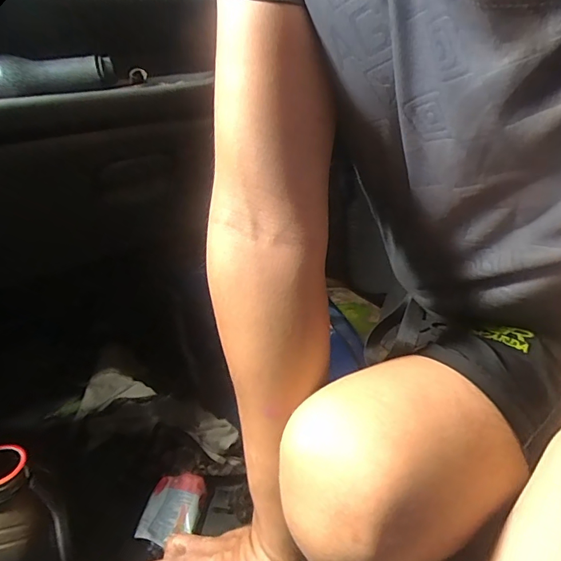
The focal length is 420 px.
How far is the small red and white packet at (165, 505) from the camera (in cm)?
59.1
